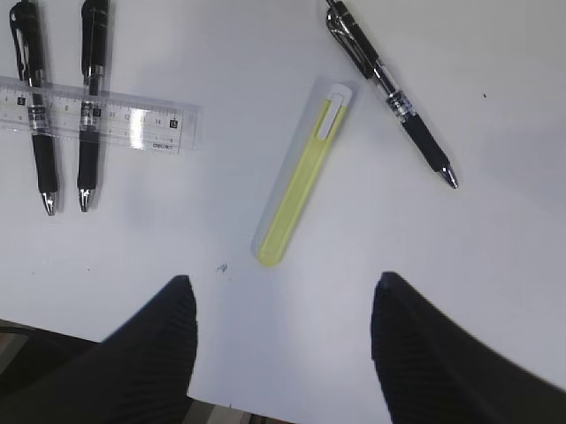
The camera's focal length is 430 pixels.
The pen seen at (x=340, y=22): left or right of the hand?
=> right
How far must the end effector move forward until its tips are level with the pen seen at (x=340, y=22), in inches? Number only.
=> 7.5
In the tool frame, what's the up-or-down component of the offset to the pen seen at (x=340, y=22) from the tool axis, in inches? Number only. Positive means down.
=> -2.3
